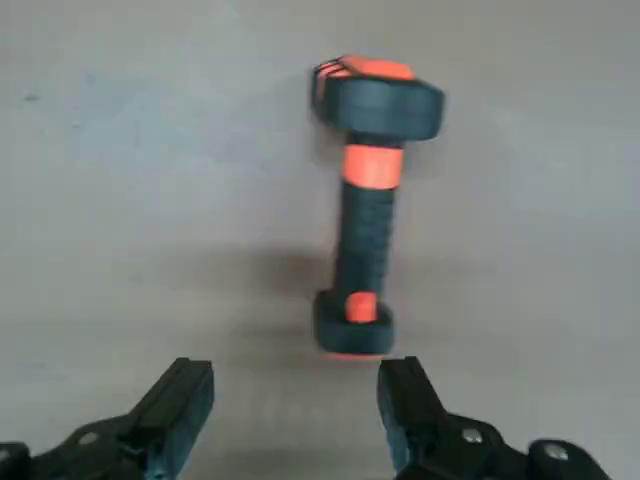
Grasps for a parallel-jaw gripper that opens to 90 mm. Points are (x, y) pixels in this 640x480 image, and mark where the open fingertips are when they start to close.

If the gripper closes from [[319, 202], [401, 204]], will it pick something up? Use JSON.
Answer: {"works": true}

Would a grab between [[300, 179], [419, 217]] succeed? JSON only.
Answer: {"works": true}

